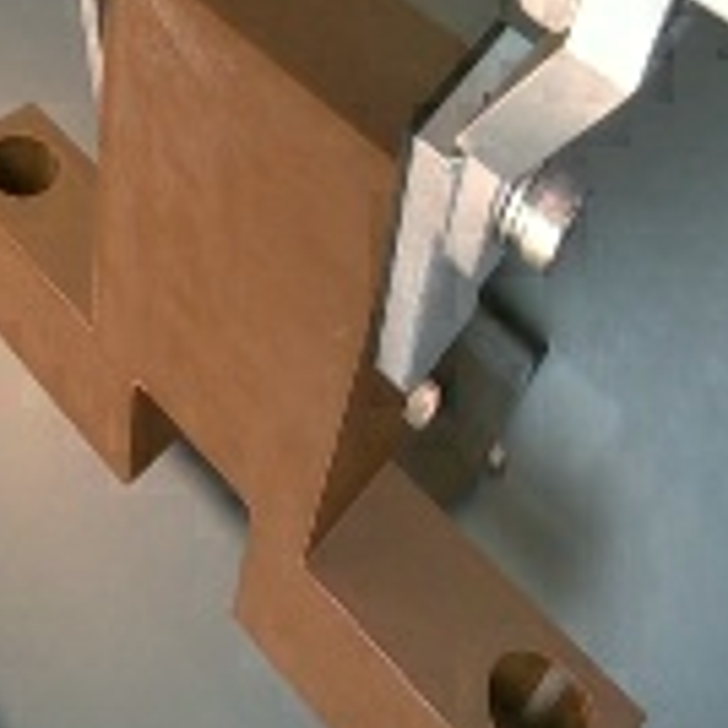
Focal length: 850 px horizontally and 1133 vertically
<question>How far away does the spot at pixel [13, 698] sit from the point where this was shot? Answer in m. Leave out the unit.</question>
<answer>0.336</answer>
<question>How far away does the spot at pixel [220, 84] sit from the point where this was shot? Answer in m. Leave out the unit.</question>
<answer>0.130</answer>
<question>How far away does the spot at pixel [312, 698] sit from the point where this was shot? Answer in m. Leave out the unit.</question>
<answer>0.176</answer>
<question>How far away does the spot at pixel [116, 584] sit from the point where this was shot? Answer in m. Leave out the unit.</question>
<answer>0.319</answer>
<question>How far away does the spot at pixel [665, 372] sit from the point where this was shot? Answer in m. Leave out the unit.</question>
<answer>0.264</answer>
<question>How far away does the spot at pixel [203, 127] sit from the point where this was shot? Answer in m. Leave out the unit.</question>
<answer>0.136</answer>
